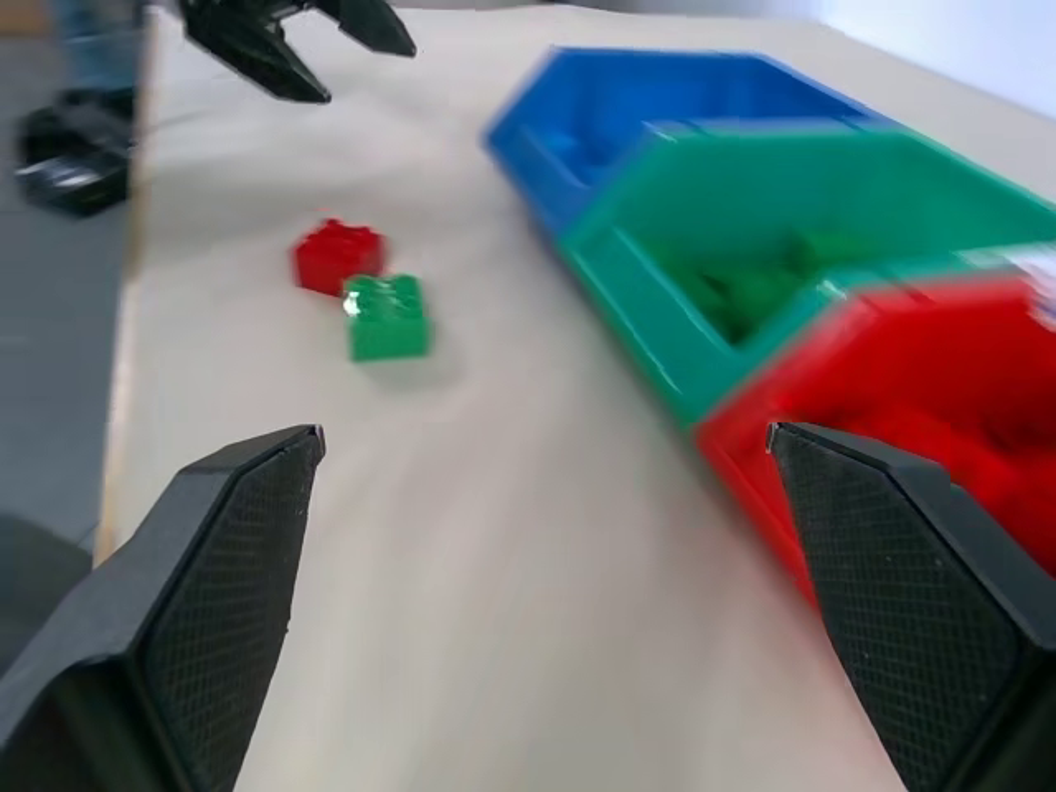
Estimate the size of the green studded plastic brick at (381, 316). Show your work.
Actual span ≈ 3.0 cm
Endpoints: (348, 319), (425, 313)
Span in pixels = √((425 − 348)² + (319 − 313)²) = 77 px
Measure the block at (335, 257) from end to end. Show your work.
Actual span ≈ 3.7 cm
Endpoints: (296, 249), (381, 268)
Span in pixels = √((381 − 296)² + (268 − 249)²) = 87 px
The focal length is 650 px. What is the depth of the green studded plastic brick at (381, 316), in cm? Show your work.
Distance from the camera = focal length × actual span / span in pixels = 650 × 3.0 / 77 = 25.3 cm
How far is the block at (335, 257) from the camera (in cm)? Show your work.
Distance from the camera = focal length × actual span / span in pixels = 650 × 3.7 / 87 = 27.6 cm
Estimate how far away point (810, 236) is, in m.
0.313
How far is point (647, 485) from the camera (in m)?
0.219
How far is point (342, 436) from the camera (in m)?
0.226
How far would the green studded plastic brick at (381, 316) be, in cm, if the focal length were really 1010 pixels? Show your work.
Distance from the camera = focal length × actual span / span in pixels = 1010 × 3.0 / 77 = 39.4 cm
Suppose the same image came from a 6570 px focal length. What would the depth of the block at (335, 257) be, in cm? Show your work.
Distance from the camera = focal length × actual span / span in pixels = 6570 × 3.7 / 87 = 279.4 cm
